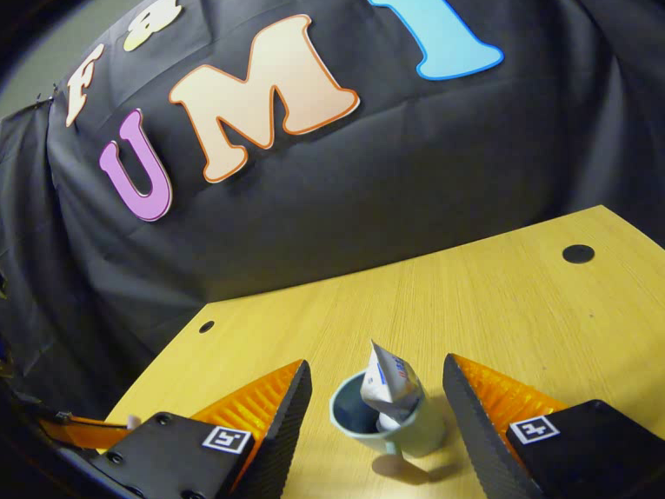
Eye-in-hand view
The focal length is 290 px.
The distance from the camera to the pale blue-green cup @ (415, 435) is 0.159 meters.
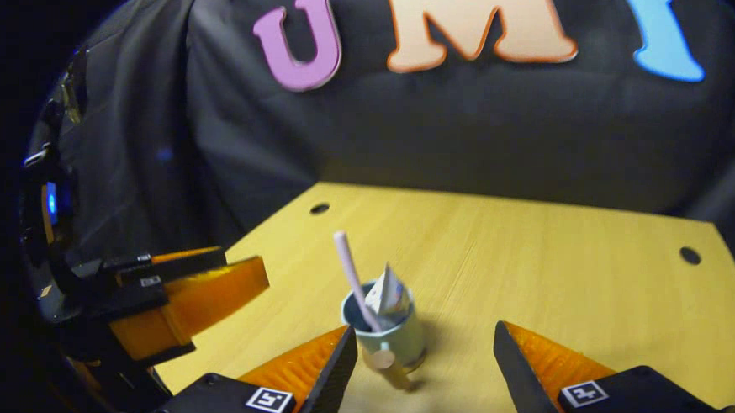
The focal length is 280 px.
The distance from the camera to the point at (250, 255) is 0.613 meters.
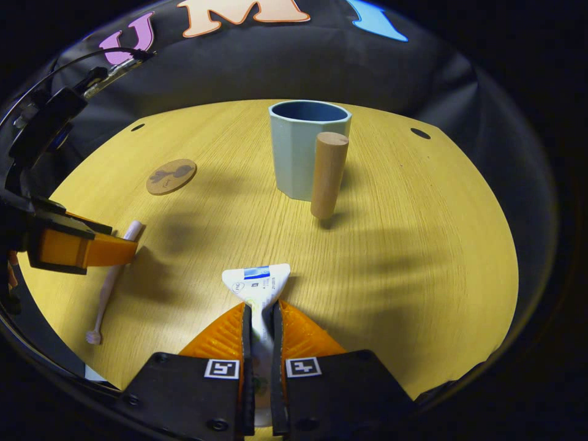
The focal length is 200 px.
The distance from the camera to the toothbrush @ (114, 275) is 0.138 meters.
